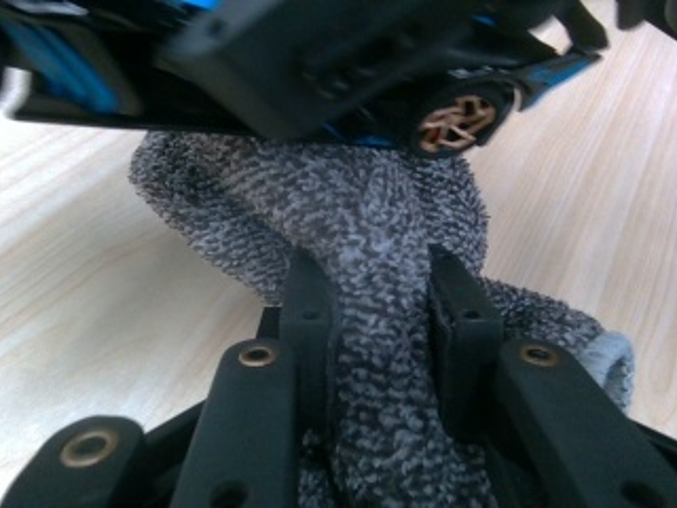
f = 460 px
Where along the depth axis is the point at (299, 153), counting from the camera in inches?
Answer: 3.6 in
I need to know if the copper-spoked wheel located at (455, 119) is closer than 5 in to the camera. (Y/N)
Answer: Y
please estimate depth for the cloth located at (377, 318)
(Unit: inches)
Answer: 3.2 in
How much extra distance from the camera does the point at (106, 191) have compared with the point at (195, 238) in inches?
Answer: 1.9 in
the camera and the point at (212, 92) less than 1.2 in apart? (Y/N)
Answer: N
In this photo, does the point at (635, 333) lie less than 4 in from the point the shot was taken from? (Y/N)
Answer: N
